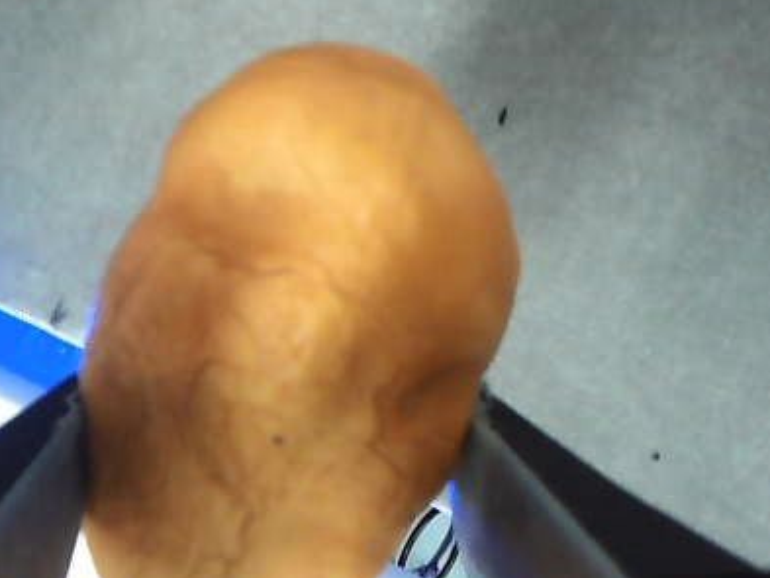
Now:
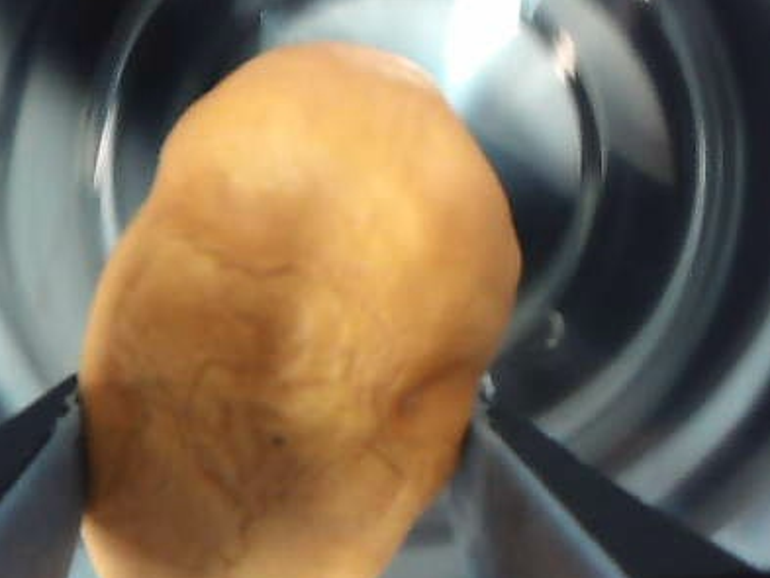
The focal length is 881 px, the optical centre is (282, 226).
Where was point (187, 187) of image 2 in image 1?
moved
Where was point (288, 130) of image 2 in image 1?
moved
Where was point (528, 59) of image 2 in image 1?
out of view
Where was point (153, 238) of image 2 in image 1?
moved
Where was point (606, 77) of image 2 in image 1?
out of view
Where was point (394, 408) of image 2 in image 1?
moved
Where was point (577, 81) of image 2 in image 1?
out of view
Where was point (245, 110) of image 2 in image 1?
moved
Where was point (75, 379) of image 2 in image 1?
on the gripper
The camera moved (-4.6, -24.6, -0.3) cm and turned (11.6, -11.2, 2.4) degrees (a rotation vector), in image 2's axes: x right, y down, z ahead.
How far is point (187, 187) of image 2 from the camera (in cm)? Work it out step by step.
Same point in image 1: it moved, so can't triangulate
Depth by eye ≈ 11.0 cm
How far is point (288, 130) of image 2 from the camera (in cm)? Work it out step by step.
Same point in image 1: it moved, so can't triangulate
Depth by eye ≈ 10.8 cm
